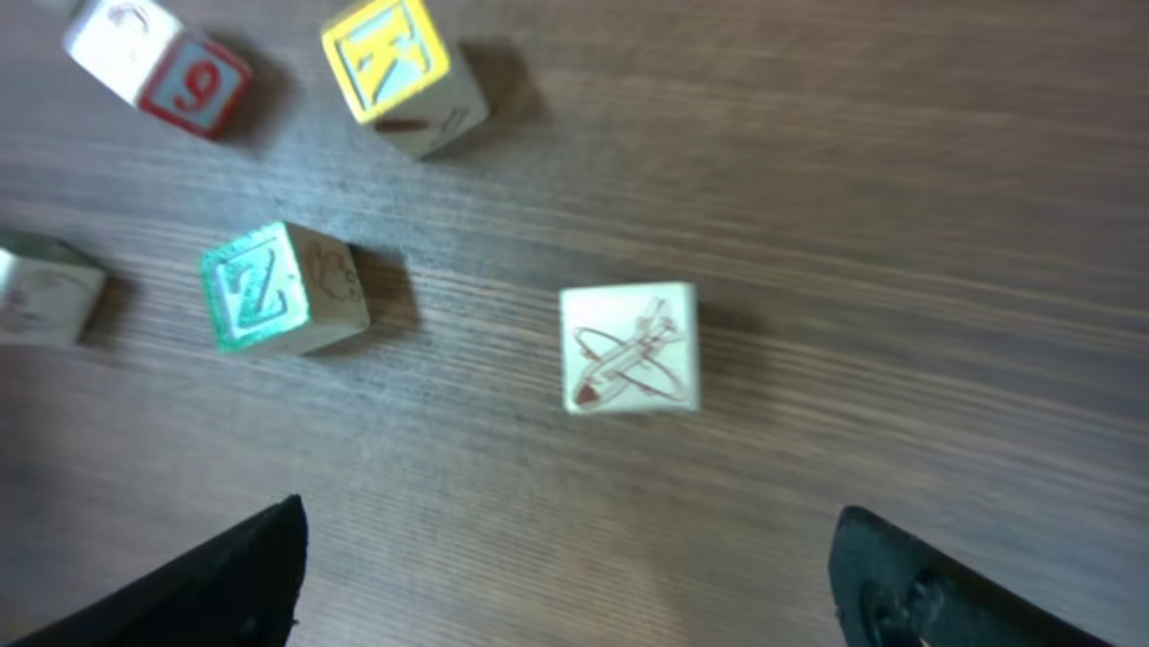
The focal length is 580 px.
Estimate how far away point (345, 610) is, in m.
0.18
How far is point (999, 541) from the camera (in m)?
0.14
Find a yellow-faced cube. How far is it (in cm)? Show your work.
Pixel: (408, 87)
Edge pixels: (348, 105), (451, 46)
Size in pixels = sqrt((451 - 348)^2 + (105 - 46)^2) = 119 px
Physical size ≈ 3.1 cm
Distance = focal length * physical size / size in pixels = 580 * 3.1 / 119 = 15.1 cm
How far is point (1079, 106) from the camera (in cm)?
14.6
